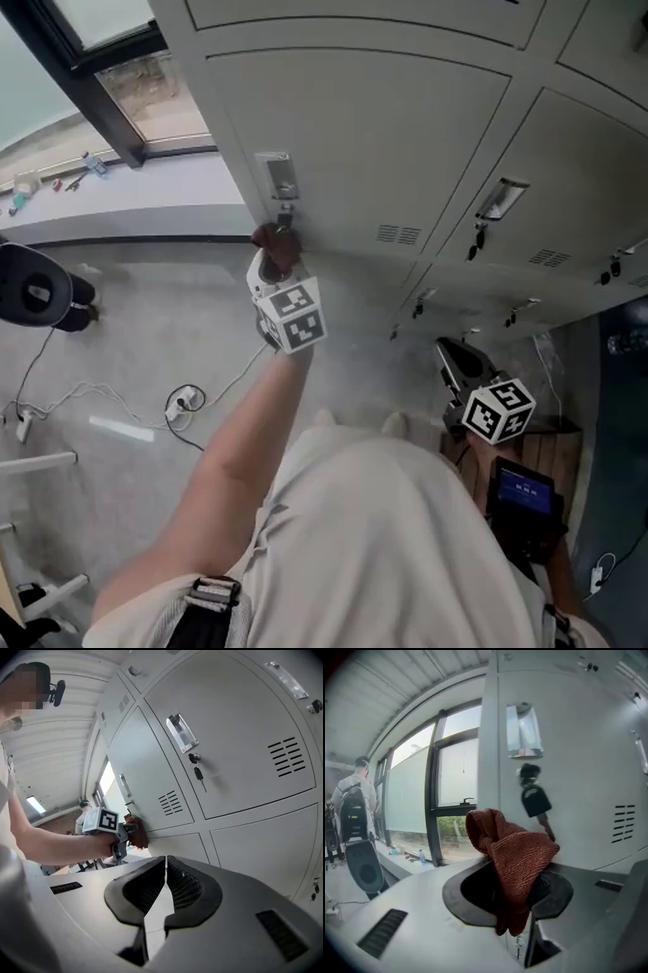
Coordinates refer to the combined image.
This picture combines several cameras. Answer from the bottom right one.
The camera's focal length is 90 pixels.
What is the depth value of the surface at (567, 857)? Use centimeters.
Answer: 8.9 centimeters
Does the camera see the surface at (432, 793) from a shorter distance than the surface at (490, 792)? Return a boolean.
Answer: False
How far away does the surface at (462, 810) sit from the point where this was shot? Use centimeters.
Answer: 90.7 centimeters
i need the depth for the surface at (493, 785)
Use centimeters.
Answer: 11.4 centimeters
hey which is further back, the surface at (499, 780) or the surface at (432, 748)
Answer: The surface at (432, 748)
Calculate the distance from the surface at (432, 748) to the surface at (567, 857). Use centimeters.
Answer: 144.1 centimeters
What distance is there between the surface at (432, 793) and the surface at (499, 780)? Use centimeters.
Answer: 110.5 centimeters
